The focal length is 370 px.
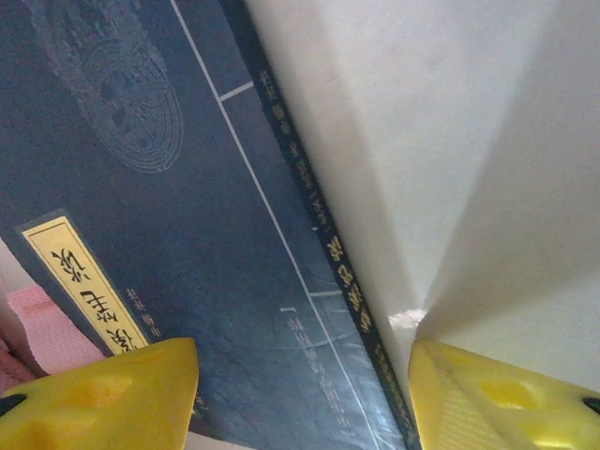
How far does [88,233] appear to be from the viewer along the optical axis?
11.7 centimetres

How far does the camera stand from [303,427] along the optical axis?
120 mm

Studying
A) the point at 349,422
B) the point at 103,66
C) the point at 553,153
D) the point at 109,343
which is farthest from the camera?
the point at 109,343

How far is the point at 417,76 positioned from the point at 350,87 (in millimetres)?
12

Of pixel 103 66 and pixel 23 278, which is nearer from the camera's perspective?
pixel 103 66

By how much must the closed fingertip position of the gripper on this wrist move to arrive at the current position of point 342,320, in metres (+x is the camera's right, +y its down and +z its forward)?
(0.009, -0.011, -0.006)

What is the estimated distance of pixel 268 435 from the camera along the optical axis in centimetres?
13.3

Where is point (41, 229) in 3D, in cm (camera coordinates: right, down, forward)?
(-9.0, 0.1, 12.8)

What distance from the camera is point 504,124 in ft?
0.201

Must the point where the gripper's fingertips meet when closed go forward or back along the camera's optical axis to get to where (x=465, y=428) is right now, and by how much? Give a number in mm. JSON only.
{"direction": "back", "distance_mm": 30}

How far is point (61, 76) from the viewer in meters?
0.090

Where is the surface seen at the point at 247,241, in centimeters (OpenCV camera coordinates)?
(-1.2, 0.4, 8.8)

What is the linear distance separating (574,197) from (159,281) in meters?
0.105

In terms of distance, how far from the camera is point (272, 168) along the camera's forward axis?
0.248 feet

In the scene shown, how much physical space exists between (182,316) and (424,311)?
0.242 feet

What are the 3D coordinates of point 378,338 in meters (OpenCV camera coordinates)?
(0.020, 0.029, 0.094)

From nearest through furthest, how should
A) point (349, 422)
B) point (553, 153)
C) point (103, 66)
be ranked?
point (553, 153) < point (103, 66) < point (349, 422)

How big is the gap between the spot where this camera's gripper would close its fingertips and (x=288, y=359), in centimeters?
1.3

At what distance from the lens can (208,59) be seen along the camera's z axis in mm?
70

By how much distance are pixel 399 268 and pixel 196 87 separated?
0.192ft

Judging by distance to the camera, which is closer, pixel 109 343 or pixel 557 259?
pixel 557 259

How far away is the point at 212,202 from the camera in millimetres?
87

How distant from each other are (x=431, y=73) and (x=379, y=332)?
0.063 m

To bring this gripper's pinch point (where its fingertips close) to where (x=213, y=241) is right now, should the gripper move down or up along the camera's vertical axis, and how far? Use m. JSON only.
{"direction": "up", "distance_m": 0.029}

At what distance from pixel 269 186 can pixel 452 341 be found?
0.057 m

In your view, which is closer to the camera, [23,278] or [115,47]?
[115,47]

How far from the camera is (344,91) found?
7.0 centimetres
